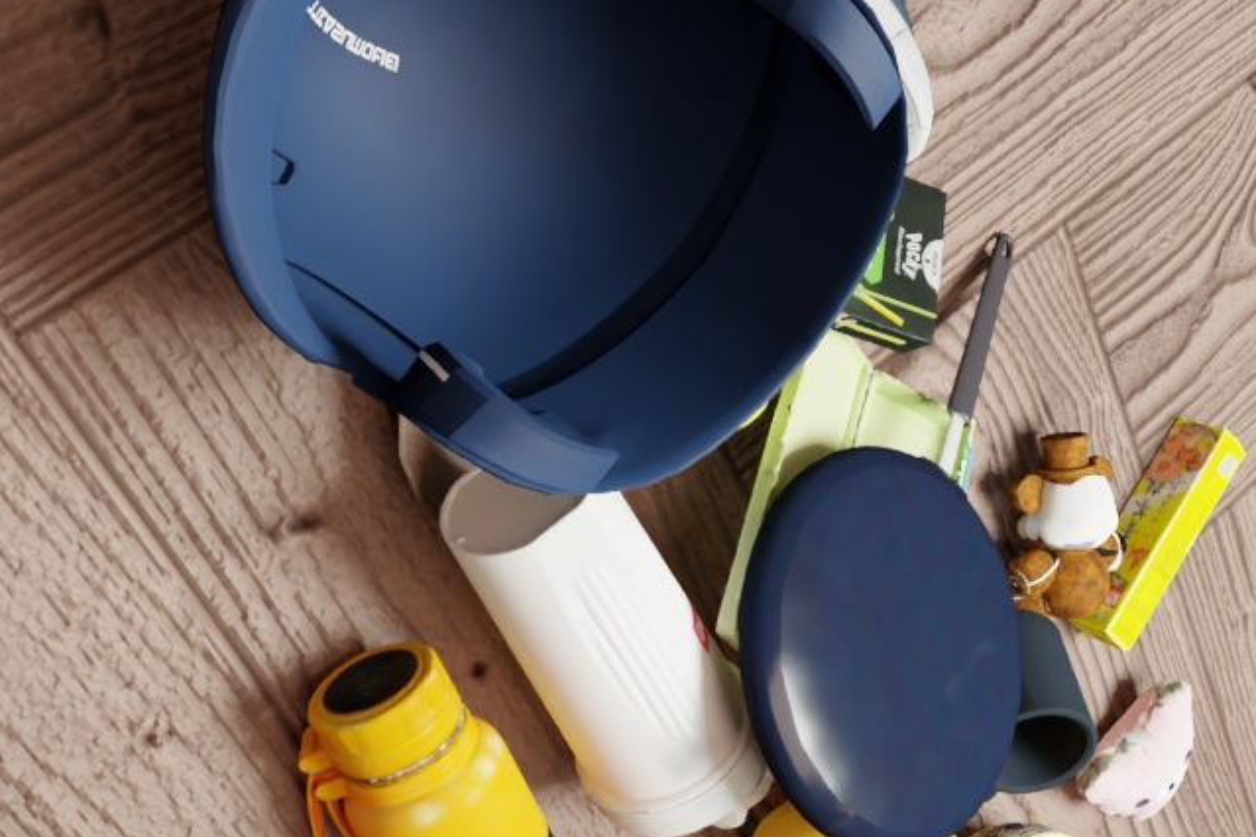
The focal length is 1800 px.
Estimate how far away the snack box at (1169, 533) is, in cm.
110.3
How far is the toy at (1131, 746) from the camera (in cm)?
114.6
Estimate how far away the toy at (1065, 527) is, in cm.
104.0
